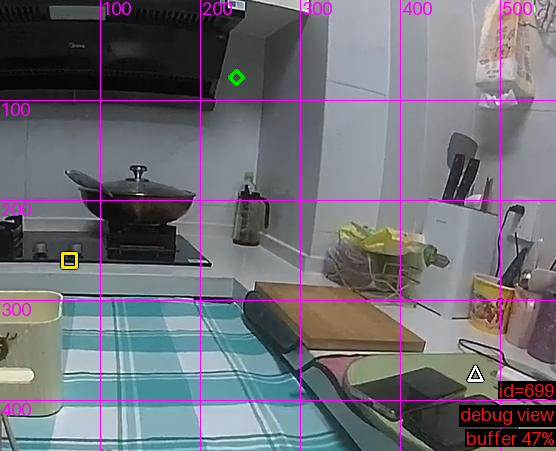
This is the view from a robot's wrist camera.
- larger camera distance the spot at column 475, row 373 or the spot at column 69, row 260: The spot at column 69, row 260.
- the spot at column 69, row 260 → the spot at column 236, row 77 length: 90.1 cm.
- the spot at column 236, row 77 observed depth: 157.5 cm.
